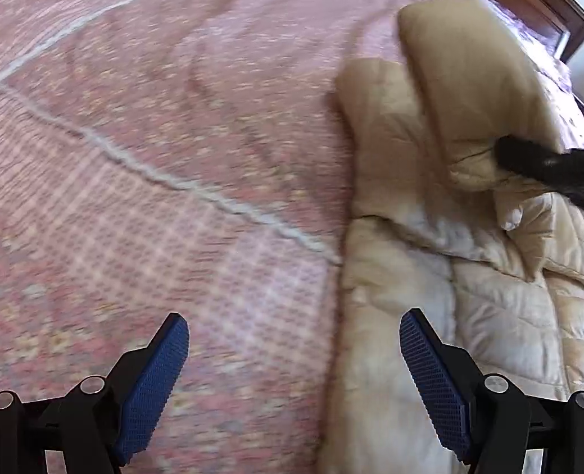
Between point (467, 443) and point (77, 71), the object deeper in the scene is point (77, 71).
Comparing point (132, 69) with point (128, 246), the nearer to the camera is point (128, 246).
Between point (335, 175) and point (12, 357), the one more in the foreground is point (12, 357).
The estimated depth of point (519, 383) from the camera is 180 millimetres.
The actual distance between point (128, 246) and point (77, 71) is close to 179 millimetres.
